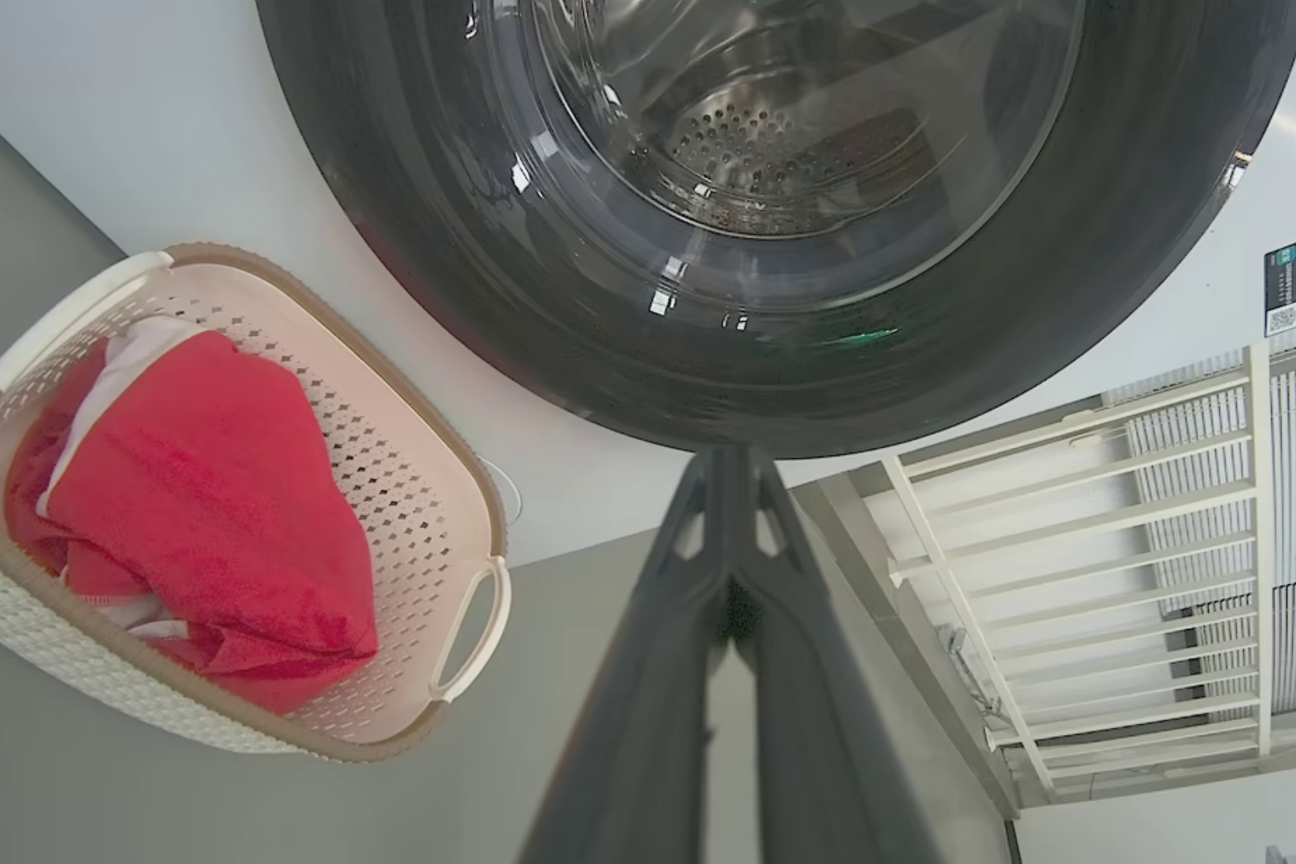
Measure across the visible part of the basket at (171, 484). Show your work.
Physical size ≈ 29.3 cm
Edge pixels: (11, 348), (440, 713)
Size in pixels = √((440 − 11)² + (713 − 348)²) = 563 px
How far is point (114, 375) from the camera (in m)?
0.385
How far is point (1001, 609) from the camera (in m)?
2.186
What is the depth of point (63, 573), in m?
0.336
